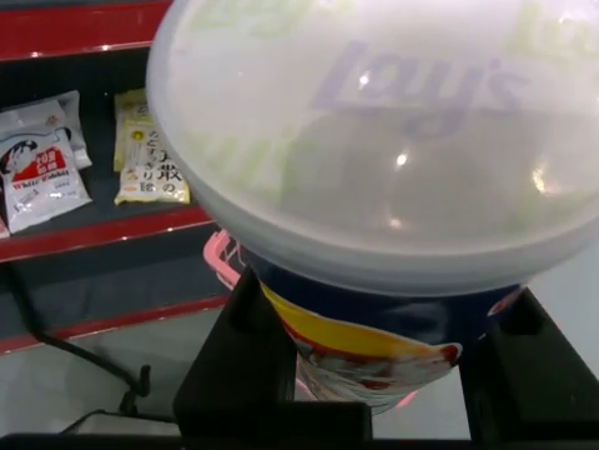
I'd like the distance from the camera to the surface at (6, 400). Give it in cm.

111.9cm

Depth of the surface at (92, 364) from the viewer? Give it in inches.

45.2in

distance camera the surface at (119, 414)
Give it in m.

1.036m

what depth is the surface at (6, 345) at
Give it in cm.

111.6cm

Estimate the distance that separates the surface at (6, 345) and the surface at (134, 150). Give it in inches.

27.4in

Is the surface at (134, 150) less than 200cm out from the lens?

yes

